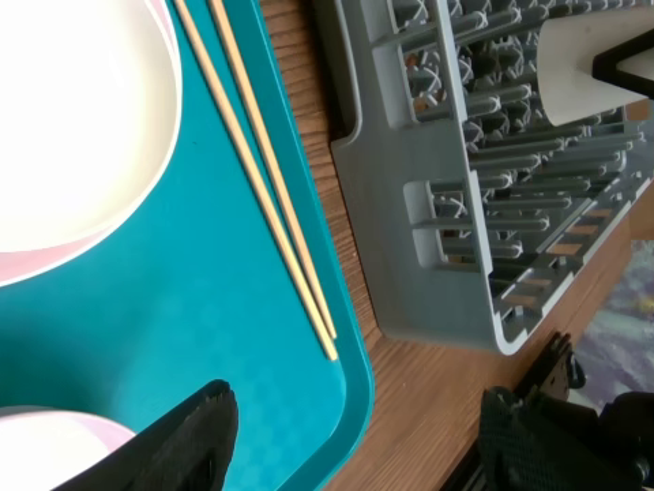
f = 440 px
### Who's closer to the camera, the spot at pixel column 165, row 160 or the spot at pixel column 527, row 147? Format: JSON
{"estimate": "spot at pixel column 165, row 160"}

### The spot at pixel column 76, row 382 or the spot at pixel column 409, row 225, which one's closer? Format: JSON
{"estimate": "spot at pixel column 76, row 382"}

### What's the depth to the spot at pixel column 23, row 92 in centimeters? Roughly is fine. Format: JSON
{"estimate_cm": 19}

### distance camera the spot at pixel column 192, row 191
I need it in centimeters. Roughly is fine. Format: JSON
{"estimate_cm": 25}

### Checking: how far is the spot at pixel column 165, row 160 from the spot at pixel column 76, row 382 in centimeters? Roughly is fine. Format: JSON
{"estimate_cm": 11}

### How far do you reckon the spot at pixel column 527, row 147 is from the spot at pixel column 409, row 225 in centimeters? Roughly is fine. Format: JSON
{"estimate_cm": 18}

### Compute the depth of the spot at pixel column 428, row 168 in camera coordinates. I need it in centimeters. Roughly is fine. Format: JSON
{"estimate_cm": 27}

